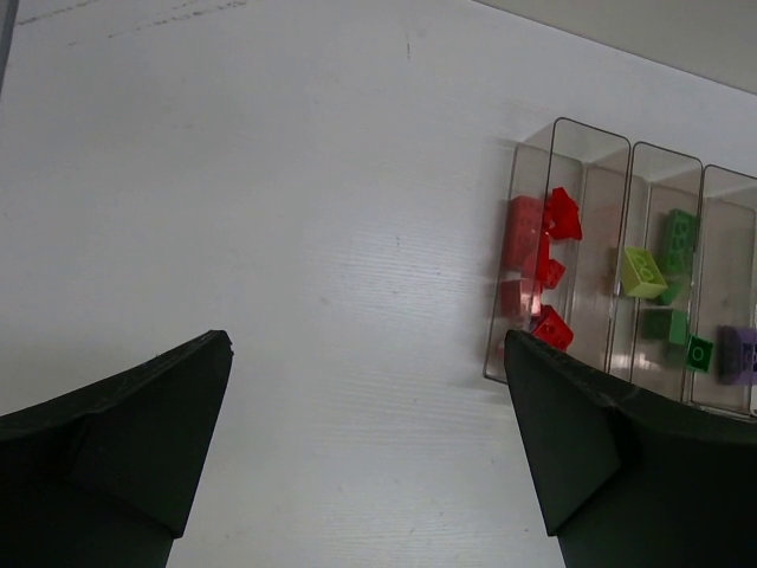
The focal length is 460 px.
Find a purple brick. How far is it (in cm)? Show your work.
Position in the image: (737, 342)
Edges: (737, 328), (737, 383)
Size in pixels = 383 - 328 = 55 px
True size ≈ 5.7 cm
Depth = focal length * true size / size in pixels = 460 * 5.7 / 55 = 47.7 cm
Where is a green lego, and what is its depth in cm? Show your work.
Position in the image: (642, 278)
Edges: (621, 272), (660, 272)
Size in pixels = 660 - 621 = 39 px
True size ≈ 3.9 cm
Depth = focal length * true size / size in pixels = 460 * 3.9 / 39 = 46.0 cm
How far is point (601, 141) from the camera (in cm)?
40.4
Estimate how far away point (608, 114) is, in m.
0.463
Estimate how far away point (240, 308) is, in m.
0.362
